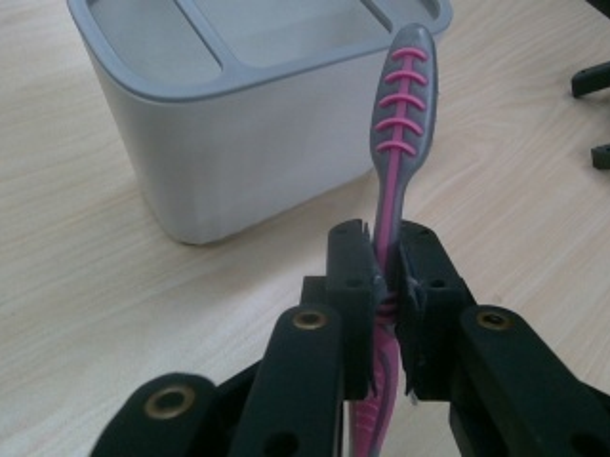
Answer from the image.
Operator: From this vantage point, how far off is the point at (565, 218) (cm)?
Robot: 28 cm.
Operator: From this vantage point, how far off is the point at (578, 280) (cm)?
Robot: 26 cm.
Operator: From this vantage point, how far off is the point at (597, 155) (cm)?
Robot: 30 cm.
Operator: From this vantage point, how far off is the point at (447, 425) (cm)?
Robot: 20 cm.
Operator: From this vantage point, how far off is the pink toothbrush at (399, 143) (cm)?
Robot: 9 cm.
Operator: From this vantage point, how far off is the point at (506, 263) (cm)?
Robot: 26 cm.
